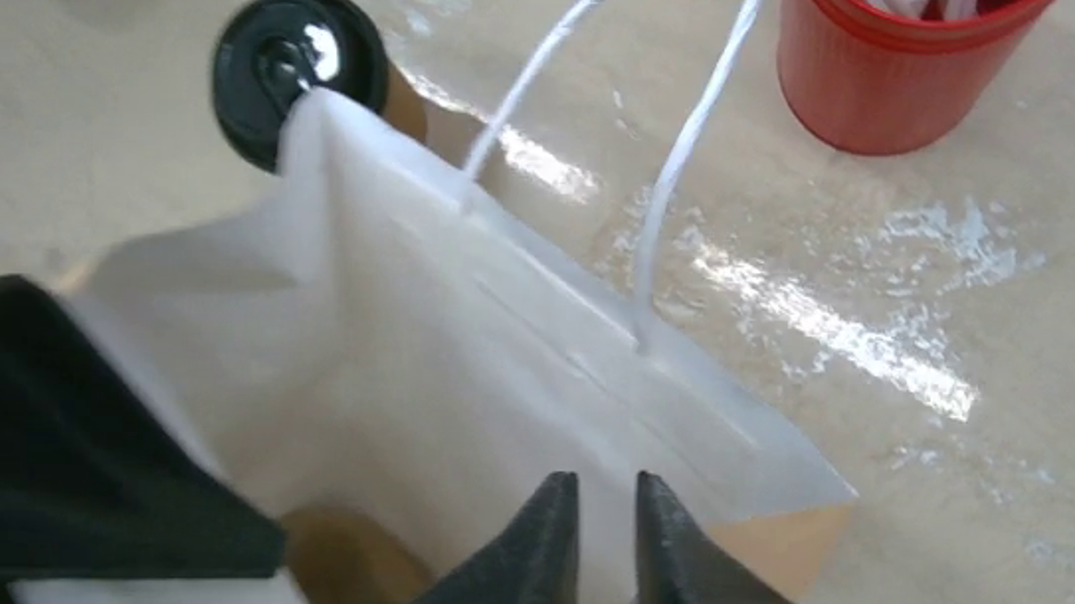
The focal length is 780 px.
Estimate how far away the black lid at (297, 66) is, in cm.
36.4
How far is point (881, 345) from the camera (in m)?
0.403
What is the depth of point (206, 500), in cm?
16.7
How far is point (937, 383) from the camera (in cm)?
39.8
